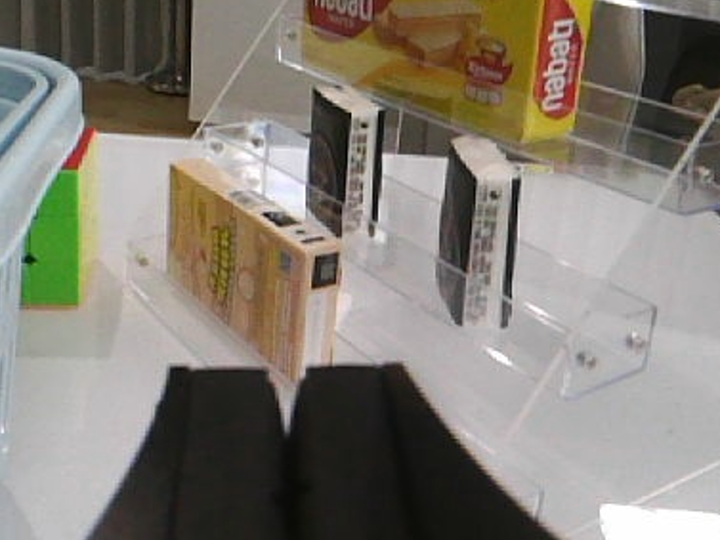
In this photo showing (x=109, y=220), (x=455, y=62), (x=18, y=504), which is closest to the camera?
(x=18, y=504)

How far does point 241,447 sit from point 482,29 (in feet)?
1.339

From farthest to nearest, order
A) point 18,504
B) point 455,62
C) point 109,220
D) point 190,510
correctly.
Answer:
1. point 109,220
2. point 455,62
3. point 18,504
4. point 190,510

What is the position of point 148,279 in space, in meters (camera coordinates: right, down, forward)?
(-0.139, 0.007, 0.611)

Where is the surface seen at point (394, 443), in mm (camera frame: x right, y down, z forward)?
(3, 18, 99)

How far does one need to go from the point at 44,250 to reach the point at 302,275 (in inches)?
6.96

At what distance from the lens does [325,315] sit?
1.620ft

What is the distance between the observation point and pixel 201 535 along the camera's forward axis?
81mm

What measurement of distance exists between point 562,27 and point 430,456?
39.7cm

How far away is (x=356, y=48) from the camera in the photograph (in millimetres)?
552

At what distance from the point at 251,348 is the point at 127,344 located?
7.4 cm

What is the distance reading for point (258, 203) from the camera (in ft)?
1.724

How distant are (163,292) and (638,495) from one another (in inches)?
11.81

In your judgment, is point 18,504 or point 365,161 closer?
point 18,504

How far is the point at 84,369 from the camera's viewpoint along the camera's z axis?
0.515m

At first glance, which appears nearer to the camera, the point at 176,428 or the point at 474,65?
the point at 176,428

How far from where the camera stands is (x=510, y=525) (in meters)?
0.083

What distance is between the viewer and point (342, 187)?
0.507 metres

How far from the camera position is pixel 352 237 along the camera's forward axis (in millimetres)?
515

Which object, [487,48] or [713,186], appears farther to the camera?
[487,48]

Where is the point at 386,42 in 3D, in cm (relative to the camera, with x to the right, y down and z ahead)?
(1.6, -12.9, 52.9)

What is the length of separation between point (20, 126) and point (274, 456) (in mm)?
244

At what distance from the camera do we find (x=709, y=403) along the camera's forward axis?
0.560 meters
